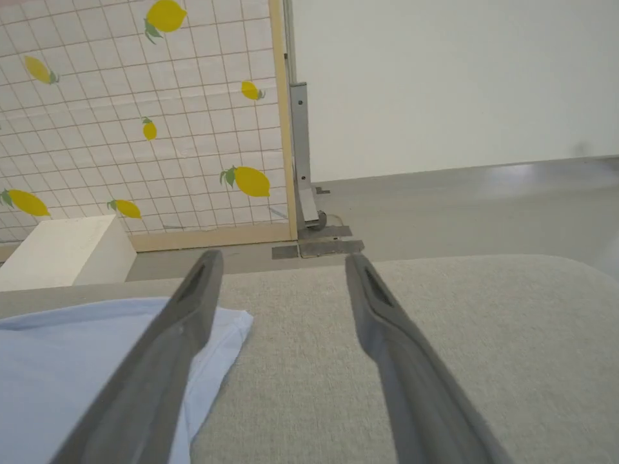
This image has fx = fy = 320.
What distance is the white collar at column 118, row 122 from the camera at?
I can't tell, because I don't see any white collar.
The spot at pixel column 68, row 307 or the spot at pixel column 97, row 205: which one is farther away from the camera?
The spot at pixel column 97, row 205
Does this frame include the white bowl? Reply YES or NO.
NO
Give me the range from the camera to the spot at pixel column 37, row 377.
Approx. 22.3 centimeters
